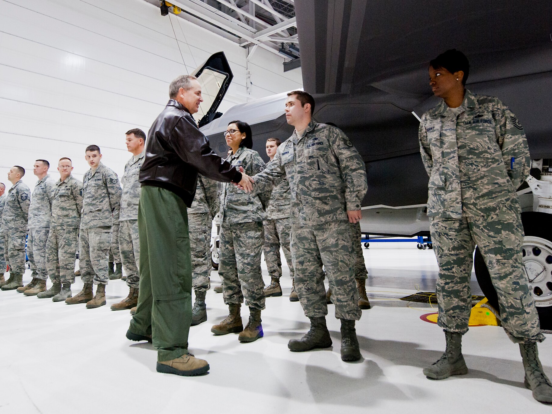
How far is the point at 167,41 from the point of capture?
10899 mm

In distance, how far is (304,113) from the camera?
2159 millimetres

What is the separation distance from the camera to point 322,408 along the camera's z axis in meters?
1.27

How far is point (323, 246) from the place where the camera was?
194 centimetres

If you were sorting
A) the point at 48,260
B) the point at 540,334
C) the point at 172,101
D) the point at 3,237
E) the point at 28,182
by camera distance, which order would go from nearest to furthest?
1. the point at 540,334
2. the point at 172,101
3. the point at 48,260
4. the point at 3,237
5. the point at 28,182

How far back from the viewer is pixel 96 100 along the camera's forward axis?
9241 mm

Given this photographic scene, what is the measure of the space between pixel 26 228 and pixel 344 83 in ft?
18.3

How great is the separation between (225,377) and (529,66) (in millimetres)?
2789

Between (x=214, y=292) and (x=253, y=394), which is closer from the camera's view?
(x=253, y=394)

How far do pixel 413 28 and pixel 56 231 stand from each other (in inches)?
173

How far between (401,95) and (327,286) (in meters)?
3.00

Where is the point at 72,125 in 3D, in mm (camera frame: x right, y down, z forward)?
(-5519, -2201, 8833)

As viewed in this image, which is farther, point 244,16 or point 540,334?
point 244,16

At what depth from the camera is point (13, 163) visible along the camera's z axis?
7.94m

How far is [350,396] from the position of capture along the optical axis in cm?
137

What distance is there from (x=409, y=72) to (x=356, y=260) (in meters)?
1.71

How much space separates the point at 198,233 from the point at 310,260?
3.99ft

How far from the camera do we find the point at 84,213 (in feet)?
12.3

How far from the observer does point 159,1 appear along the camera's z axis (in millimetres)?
10526

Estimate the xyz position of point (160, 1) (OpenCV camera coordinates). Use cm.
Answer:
(-375, -667, 1053)

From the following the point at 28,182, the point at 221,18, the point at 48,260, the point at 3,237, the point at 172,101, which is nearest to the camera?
the point at 172,101

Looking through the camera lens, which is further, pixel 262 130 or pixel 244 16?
pixel 244 16

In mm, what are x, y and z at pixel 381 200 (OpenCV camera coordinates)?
(1163, -68, 3536)
